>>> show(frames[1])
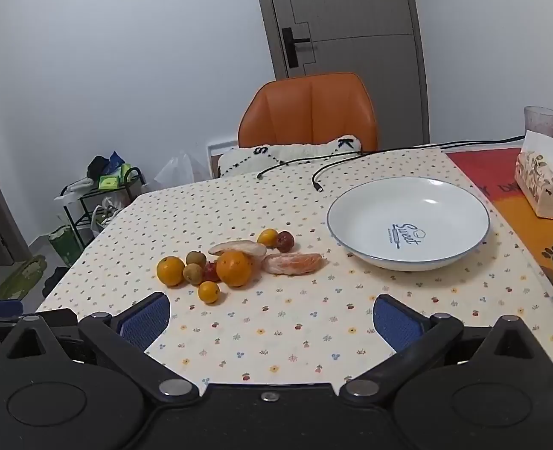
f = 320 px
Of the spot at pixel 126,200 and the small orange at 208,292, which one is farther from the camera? the spot at pixel 126,200
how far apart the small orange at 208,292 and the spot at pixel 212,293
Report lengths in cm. 0.5 centimetres
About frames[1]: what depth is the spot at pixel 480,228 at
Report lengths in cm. 32.3 centimetres
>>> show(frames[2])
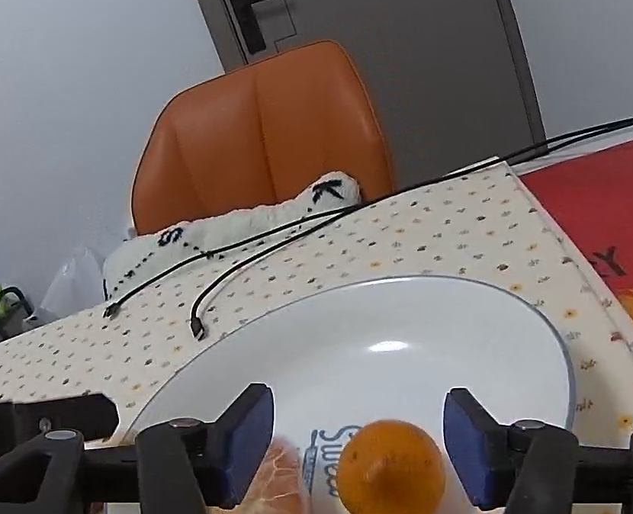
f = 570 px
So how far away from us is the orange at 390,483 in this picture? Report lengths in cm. 18.5 centimetres
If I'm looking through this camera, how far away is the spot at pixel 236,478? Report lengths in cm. 9.7 centimetres
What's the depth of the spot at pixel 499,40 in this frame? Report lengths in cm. 161.8 centimetres
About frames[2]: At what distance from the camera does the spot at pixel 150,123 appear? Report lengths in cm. 171.8 centimetres
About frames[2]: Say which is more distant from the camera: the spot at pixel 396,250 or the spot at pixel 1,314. the spot at pixel 1,314
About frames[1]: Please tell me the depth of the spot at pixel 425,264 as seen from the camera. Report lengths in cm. 29.1 centimetres
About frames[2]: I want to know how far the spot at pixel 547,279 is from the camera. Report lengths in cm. 32.1 centimetres
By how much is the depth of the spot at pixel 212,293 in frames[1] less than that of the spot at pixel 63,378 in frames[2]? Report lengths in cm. 9.6 centimetres
